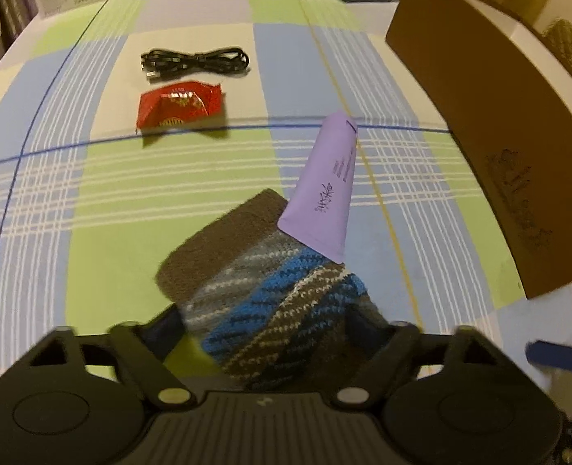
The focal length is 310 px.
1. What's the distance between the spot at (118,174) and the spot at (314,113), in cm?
15.9
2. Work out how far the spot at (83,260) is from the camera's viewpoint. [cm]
15.7
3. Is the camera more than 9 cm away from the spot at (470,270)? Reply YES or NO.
YES
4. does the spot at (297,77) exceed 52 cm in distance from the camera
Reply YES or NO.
NO
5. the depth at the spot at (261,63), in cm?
25.6
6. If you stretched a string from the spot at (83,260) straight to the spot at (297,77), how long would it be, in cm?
23.1
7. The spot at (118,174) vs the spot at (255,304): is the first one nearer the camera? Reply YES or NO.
NO
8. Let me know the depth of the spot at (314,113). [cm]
23.7
